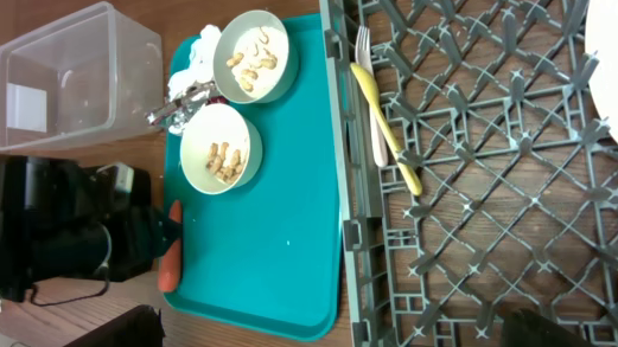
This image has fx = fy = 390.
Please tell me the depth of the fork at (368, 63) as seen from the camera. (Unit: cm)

43.4 centimetres.

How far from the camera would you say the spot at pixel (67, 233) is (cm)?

39.7 centimetres.

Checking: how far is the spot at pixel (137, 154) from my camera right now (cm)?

66.3 centimetres.

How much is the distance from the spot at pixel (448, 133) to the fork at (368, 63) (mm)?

119 millimetres.

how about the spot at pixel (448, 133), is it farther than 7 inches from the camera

Yes.

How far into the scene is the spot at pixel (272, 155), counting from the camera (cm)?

52.7 centimetres.

